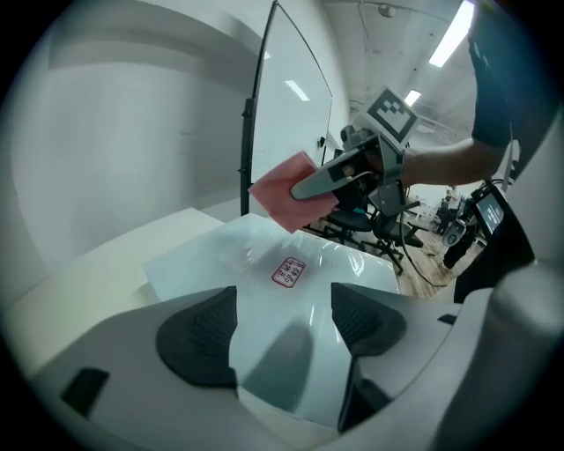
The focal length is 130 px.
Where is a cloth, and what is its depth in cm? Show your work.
Location: (284, 189)
Edges: (275, 167), (310, 223)
Size in the image = sqrt((310 - 275)^2 + (223 - 167)^2) = 66 px
True size ≈ 9.7 cm
Depth = focal length * true size / size in the image = 130 * 9.7 / 66 = 19.1 cm
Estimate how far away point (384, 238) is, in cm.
136.5
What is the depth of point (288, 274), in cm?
17.2
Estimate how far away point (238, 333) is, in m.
0.097
